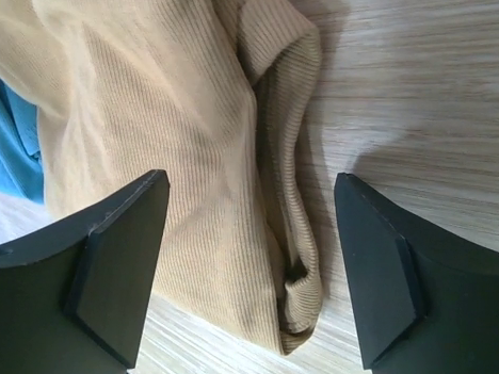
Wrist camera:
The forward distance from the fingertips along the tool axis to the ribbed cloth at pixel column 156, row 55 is 2.5 cm.
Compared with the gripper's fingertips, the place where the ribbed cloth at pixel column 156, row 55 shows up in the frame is higher.
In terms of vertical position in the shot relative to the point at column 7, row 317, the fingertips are further up.
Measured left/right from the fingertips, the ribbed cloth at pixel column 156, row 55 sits 3.0 cm left.
